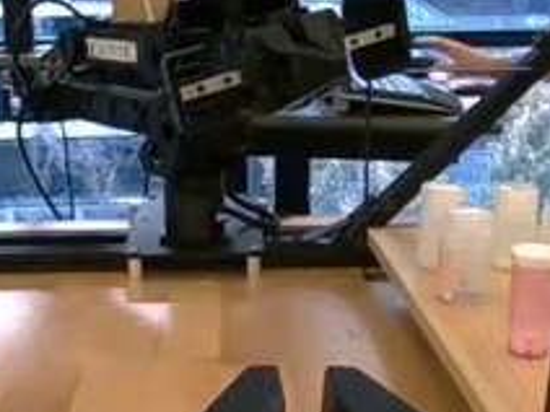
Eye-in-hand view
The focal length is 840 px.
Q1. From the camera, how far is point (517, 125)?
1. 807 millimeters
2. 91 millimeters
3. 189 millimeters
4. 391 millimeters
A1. 1. 807 millimeters

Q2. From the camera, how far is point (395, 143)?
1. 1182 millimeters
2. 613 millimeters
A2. 1. 1182 millimeters

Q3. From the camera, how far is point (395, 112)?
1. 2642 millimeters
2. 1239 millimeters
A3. 2. 1239 millimeters

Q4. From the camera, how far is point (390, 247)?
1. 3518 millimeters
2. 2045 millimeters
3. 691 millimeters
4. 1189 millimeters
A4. 3. 691 millimeters

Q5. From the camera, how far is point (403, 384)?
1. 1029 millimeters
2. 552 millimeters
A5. 2. 552 millimeters

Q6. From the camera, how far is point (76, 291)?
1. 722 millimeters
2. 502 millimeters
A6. 1. 722 millimeters

